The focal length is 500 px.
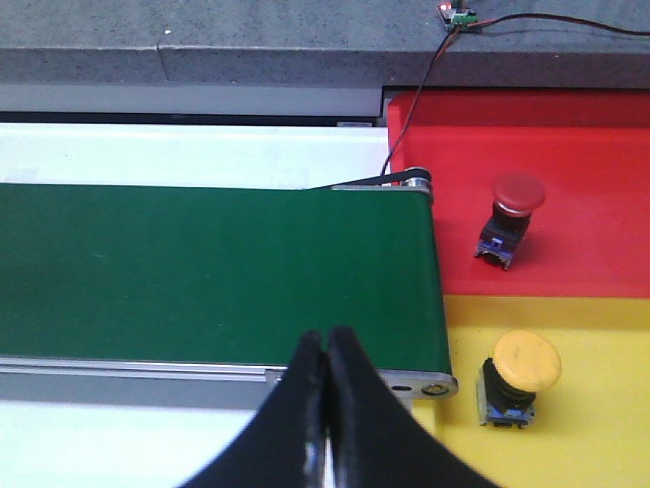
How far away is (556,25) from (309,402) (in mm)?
522

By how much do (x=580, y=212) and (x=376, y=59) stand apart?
0.777ft

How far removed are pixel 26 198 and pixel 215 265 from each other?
171mm

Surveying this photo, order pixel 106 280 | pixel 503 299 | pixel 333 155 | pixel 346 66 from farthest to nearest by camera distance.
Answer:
1. pixel 333 155
2. pixel 346 66
3. pixel 503 299
4. pixel 106 280

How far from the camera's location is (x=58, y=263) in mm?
353

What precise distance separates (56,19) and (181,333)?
39.9 centimetres

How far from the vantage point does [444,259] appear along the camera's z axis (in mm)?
429

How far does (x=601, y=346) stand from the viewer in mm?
373

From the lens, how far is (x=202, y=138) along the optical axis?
54.4 cm

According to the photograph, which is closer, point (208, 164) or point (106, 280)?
point (106, 280)

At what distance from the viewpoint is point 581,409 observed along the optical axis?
0.35 meters

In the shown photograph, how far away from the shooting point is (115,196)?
0.39 metres

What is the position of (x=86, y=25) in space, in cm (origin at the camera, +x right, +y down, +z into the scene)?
(-23.9, -21.0, 51.3)

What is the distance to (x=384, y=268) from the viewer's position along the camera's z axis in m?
0.34

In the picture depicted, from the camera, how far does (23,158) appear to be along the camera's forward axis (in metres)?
0.53

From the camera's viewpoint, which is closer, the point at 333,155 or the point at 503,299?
the point at 503,299

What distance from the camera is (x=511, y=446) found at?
0.33m

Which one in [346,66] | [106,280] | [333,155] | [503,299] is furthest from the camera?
[333,155]

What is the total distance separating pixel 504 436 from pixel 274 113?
1.273 ft

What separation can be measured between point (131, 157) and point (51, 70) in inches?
4.49

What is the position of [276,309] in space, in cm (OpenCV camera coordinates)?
(-2.9, 5.0, 32.5)

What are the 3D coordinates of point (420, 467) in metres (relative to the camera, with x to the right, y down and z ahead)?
(0.012, 0.029, 0.063)
